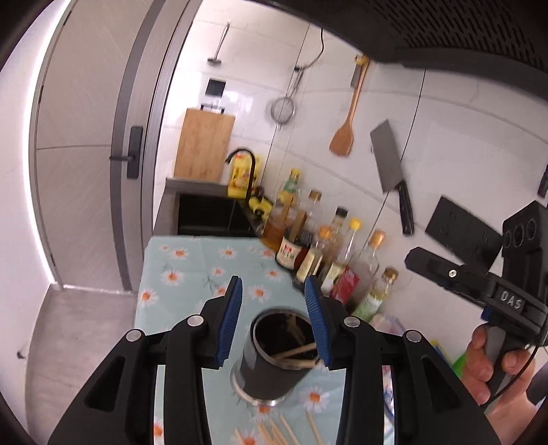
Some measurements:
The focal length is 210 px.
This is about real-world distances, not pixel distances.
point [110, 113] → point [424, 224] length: 131.8 cm
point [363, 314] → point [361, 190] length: 32.5 cm
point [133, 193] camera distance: 95.8 cm
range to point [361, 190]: 54.4 cm
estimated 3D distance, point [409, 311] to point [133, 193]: 128.0 cm
